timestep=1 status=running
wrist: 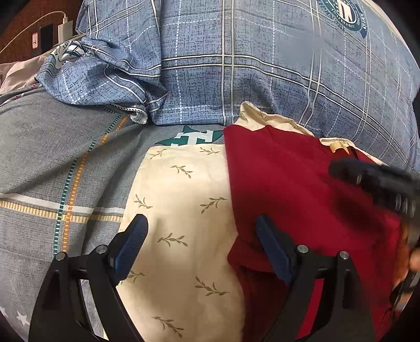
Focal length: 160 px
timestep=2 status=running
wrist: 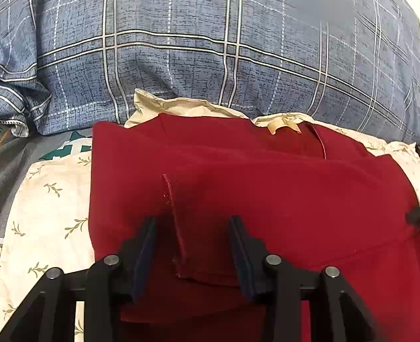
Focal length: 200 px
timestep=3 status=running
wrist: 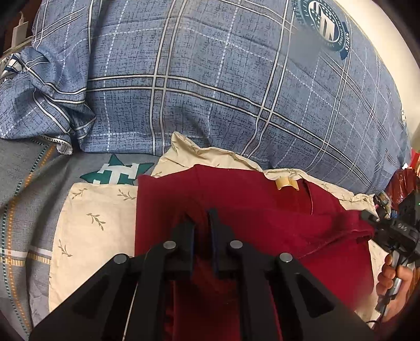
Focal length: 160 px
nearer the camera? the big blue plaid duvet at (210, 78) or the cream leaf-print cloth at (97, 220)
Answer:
The cream leaf-print cloth.
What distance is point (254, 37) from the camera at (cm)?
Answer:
Around 15.4 cm.
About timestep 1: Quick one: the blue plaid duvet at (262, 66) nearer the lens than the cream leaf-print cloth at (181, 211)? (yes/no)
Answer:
No.
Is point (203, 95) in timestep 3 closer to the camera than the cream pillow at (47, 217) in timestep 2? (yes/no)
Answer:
No.
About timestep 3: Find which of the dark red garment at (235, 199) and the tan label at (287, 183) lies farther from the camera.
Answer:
The tan label.
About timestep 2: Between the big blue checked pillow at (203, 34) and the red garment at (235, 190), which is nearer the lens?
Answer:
The red garment.
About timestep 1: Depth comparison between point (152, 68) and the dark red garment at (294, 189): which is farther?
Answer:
Point (152, 68).
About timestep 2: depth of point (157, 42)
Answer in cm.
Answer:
Around 19.5 cm.
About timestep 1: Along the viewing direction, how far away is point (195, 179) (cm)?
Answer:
Around 16.9 cm.
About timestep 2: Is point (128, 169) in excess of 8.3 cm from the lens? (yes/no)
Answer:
Yes.
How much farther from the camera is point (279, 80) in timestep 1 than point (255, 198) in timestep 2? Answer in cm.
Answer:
6.3 cm.
